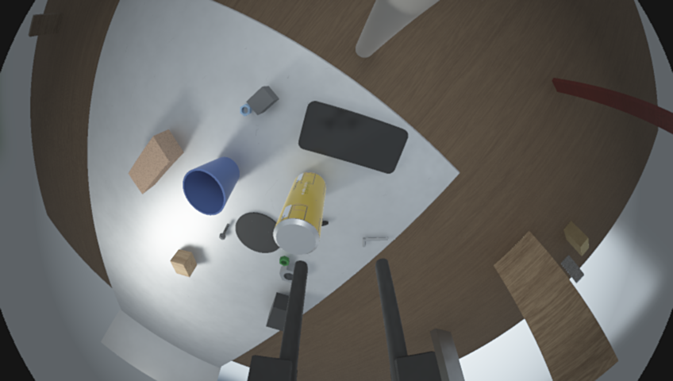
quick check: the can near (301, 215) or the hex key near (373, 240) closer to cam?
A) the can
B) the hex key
A)
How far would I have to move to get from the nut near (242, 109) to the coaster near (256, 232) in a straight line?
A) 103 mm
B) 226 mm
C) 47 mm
B)
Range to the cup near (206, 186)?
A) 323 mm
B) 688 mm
A)
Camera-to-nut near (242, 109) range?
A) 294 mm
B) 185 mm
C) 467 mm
A)
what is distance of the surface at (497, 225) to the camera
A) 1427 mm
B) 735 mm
A)
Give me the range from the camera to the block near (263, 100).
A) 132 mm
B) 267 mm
B)
